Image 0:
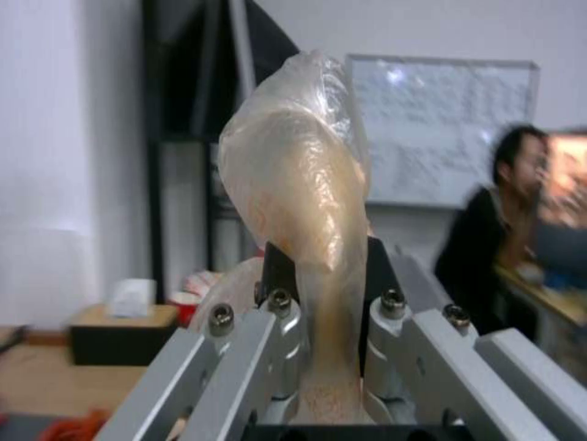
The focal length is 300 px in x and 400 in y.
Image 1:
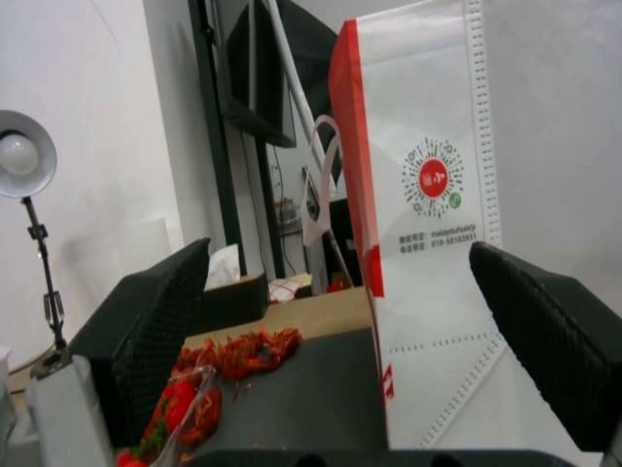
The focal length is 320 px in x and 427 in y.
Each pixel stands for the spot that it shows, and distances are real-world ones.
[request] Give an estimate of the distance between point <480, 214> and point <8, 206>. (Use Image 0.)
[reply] 183.0 cm
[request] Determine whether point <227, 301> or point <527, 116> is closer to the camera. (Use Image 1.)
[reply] Point <527, 116>, it seems.
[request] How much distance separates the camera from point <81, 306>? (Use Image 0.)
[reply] It's about 74.9 cm away.
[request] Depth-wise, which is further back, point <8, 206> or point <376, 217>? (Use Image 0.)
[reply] The more distant is point <376, 217>.
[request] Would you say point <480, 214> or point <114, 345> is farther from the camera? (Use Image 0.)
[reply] Probably point <480, 214>.
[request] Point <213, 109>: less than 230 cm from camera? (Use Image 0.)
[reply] yes
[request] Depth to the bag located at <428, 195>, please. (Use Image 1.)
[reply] It's roughly 23.5 cm from the lens.
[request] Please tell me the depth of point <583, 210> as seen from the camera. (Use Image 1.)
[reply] Its depth is about 20.9 cm.
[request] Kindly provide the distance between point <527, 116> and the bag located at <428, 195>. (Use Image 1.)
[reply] Just about 7.6 cm.
